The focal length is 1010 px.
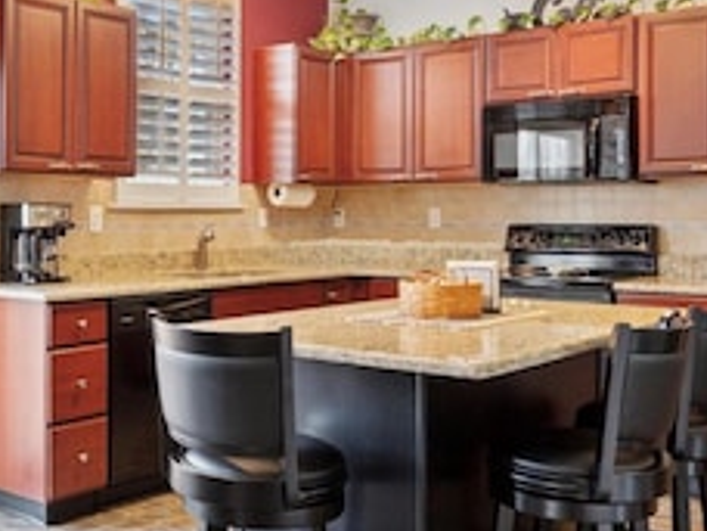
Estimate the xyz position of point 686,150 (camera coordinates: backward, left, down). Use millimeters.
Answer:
(-5151, -1555, -564)

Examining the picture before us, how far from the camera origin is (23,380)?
4061mm

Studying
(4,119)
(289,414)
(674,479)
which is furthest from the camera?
(4,119)

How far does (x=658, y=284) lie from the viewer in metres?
5.10

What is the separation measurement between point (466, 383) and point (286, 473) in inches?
26.6

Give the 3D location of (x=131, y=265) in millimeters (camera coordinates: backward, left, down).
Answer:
(-5207, 1177, -2)

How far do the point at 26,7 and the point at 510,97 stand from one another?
2.67m

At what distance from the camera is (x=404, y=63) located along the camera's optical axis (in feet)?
19.6

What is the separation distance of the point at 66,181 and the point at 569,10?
9.11 ft

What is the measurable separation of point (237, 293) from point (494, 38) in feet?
6.67

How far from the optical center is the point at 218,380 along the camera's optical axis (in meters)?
2.33

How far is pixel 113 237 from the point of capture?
16.7 ft

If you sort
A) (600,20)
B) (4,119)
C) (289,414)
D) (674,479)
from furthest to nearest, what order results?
(600,20), (4,119), (674,479), (289,414)

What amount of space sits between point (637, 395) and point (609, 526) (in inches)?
12.9

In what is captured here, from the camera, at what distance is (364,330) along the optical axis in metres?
2.99

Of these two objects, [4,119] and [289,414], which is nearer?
[289,414]

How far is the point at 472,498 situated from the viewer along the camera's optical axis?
9.59 ft

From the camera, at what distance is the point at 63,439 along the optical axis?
4.05m

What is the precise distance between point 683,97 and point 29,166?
10.2 ft

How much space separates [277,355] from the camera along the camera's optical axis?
2320 mm

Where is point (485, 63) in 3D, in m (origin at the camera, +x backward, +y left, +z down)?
(-5.69, -0.69, -1.12)

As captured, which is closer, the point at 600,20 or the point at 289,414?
the point at 289,414
